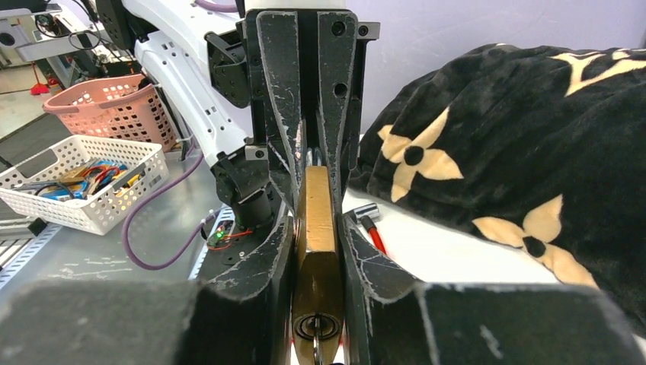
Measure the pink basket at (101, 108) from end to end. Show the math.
True span ≈ 29.2 cm
Edges: (56, 95), (165, 115)
Apparent span = √((165 - 56)² + (115 - 95)²) = 111 px
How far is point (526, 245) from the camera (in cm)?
43.4
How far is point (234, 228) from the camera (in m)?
0.565
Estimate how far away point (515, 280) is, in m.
0.415
